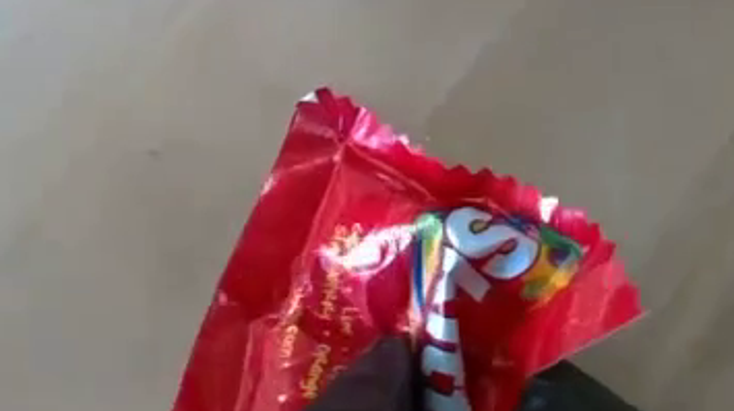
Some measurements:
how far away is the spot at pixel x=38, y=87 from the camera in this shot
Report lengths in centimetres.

About 11.9 cm

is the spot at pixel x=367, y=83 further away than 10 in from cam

No

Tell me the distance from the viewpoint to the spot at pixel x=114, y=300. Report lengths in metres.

About 0.114 m

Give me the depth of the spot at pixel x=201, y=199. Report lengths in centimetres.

About 11.6 cm

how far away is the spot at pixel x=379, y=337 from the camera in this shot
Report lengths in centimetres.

About 9.1 cm

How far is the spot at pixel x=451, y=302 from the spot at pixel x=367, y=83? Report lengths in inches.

About 2.0 in

